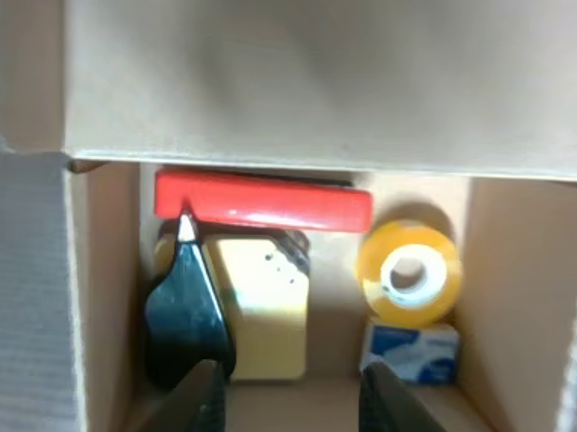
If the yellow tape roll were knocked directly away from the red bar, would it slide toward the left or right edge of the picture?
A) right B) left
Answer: A
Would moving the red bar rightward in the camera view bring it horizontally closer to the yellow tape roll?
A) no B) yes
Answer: B
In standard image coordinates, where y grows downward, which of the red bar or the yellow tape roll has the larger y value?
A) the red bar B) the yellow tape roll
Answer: B
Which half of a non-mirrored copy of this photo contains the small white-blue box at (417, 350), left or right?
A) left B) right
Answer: B
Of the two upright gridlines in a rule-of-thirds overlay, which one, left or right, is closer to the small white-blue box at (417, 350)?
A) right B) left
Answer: A
